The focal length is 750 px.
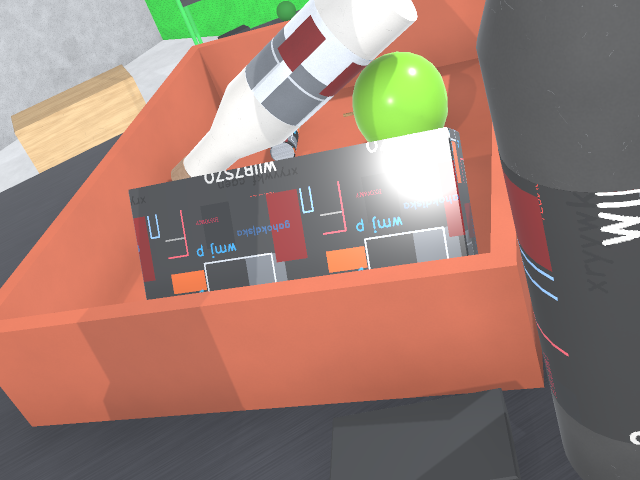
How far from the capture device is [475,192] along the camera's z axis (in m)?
0.497

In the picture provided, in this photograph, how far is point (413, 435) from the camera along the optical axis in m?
0.328

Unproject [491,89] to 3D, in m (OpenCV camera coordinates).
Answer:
(0.050, -0.044, 0.220)

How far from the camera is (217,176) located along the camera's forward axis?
1.348ft

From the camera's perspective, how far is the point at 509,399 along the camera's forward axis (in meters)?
0.354

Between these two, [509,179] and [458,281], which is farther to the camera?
[458,281]

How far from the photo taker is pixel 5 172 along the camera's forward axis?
136.92 inches

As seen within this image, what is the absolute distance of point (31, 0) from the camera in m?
3.792

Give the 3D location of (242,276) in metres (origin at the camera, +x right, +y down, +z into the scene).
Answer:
(-0.042, 0.020, 0.410)

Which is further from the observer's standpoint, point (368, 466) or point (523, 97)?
point (368, 466)

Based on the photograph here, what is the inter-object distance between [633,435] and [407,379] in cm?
12.2

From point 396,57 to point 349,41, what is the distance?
0.157 ft

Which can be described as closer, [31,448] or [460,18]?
[31,448]

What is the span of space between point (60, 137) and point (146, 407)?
8.932 ft

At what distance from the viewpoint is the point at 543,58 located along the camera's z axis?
0.643 feet

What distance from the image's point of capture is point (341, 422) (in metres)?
0.348

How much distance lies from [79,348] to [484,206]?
26.0 cm

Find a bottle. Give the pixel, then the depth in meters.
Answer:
(295,77), 0.521 meters
